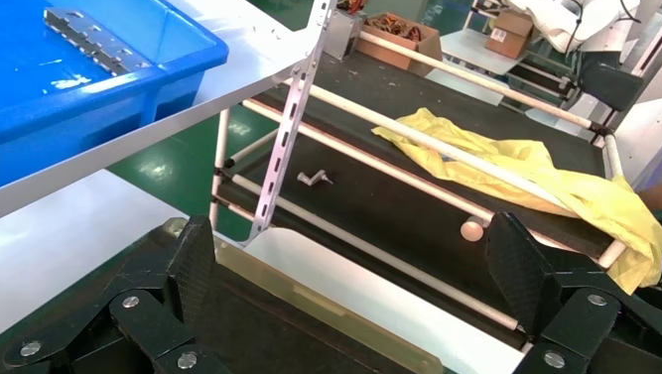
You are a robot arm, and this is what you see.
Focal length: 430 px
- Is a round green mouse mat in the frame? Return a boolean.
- False
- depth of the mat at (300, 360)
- Approximately 20.3 inches.
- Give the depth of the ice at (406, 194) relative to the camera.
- I can't find the ice in this picture.
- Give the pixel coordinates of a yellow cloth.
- (538, 171)
